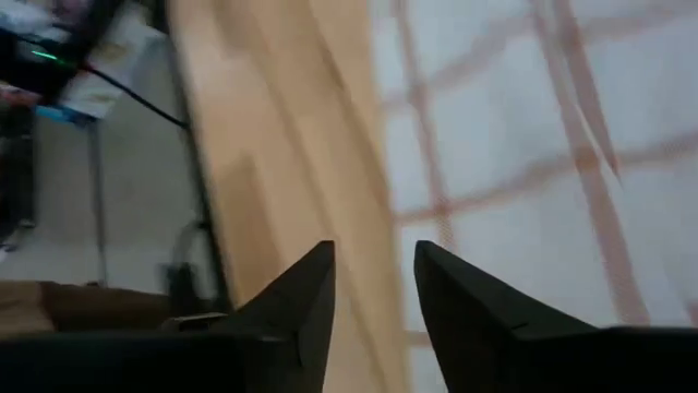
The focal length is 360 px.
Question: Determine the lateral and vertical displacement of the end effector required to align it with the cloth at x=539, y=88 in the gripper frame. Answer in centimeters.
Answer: Right: 7.2 centimeters, up: 4.6 centimeters

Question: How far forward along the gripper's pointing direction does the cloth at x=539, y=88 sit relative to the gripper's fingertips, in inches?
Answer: 2.5 inches

